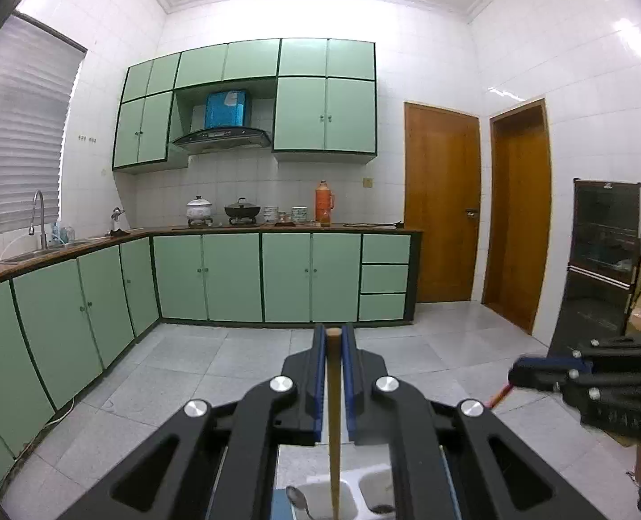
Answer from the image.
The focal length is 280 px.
Find the depth of the spot at pixel x=373, y=424. Measure in centimeters. Answer: 7
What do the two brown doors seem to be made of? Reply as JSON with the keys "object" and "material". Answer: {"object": "brown doors", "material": "wood"}
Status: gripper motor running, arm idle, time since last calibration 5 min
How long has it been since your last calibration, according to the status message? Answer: 5 min
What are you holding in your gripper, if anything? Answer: You are holding an upright wooden stick or handle between the black jaws.
I need to know: is the spot at pixel x=184, y=127 nearer the camera than the spot at pixel x=148, y=122 is? Answer: No.
Between the white two-compartment holder at x=367, y=476 and the spot at pixel x=355, y=46, what's the distance? Measure in centimeters. Answer: 257
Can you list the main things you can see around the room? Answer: I can see green cabinets, a countertop with pots and a red-orange flask, a sink with a faucet, a range hood, a window blind, two brown doors and a black cabinet.
The spot at pixel x=241, y=113 vs the white two-compartment holder at x=367, y=476: is the first one farther from the camera? Answer: Yes.
